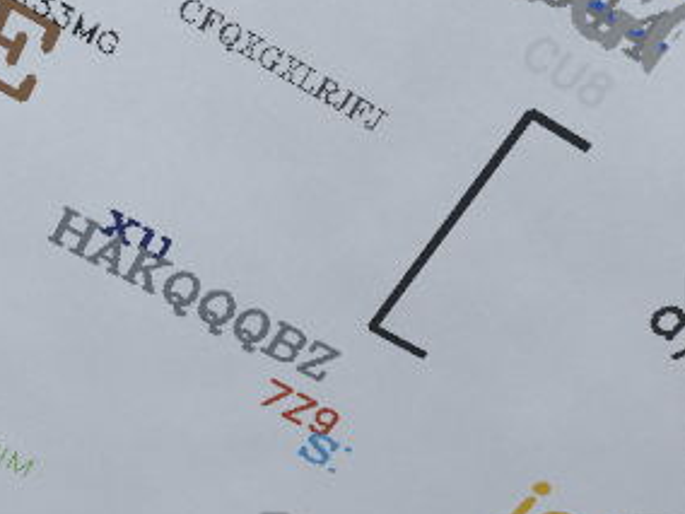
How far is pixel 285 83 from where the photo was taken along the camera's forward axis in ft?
0.455

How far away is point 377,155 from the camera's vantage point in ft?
0.468

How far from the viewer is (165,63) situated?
0.139 m

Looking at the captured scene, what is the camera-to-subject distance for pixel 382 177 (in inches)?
5.68

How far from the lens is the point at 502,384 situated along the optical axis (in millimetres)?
159
